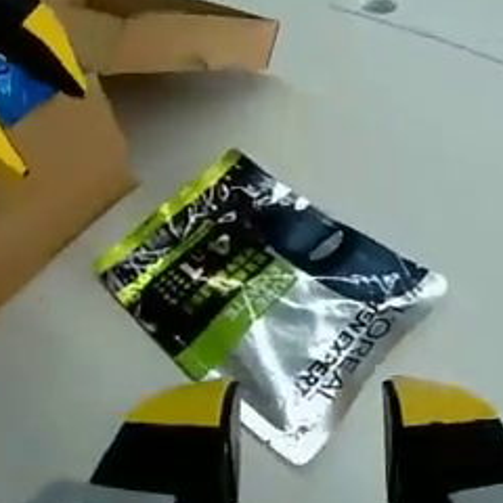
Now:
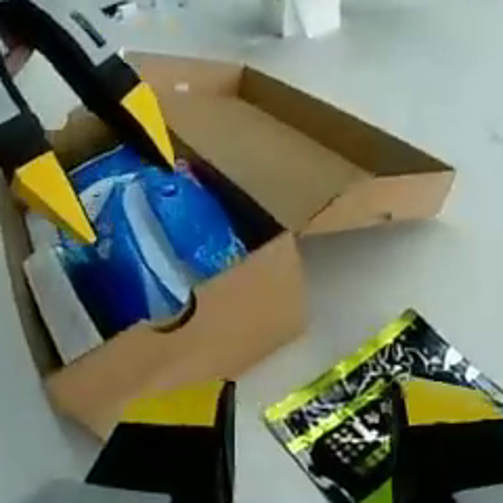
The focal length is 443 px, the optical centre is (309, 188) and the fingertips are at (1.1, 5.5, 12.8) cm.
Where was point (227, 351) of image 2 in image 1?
[59, 203]
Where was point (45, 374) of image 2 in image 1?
out of view
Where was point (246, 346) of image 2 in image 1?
[79, 201]
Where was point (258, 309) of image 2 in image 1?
[81, 161]
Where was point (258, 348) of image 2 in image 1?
[93, 206]
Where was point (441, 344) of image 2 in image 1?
[268, 180]
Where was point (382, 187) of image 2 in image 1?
[181, 26]
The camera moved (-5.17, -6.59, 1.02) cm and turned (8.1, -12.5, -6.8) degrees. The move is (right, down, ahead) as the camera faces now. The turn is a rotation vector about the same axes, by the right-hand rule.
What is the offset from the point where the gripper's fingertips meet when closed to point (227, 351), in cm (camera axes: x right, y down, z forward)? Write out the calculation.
In image 1: (59, 203)
Lens distortion: too large to triangulate
Depth ~ 24.1 cm
Right of the camera ~ -4.8 cm
Down from the camera ~ 9.4 cm
Offset = (right, down, depth) - fingertips = (-4.8, 9.4, 24.1) - (1.1, 5.5, 12.8) = (-5.9, 3.9, 11.3) cm
Would the fingertips close on that exact spot? no
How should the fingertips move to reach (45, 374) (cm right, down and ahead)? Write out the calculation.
In image 1: out of view, so can't triangulate
Depth ~ 17.5 cm
Right of the camera ~ -13.0 cm
Down from the camera ~ 9.1 cm
Offset = (right, down, depth) - fingertips = (-13.0, 9.1, 17.5) - (1.1, 5.5, 12.8) = (-14.1, 3.6, 4.7) cm
Would the fingertips close on that exact spot? no
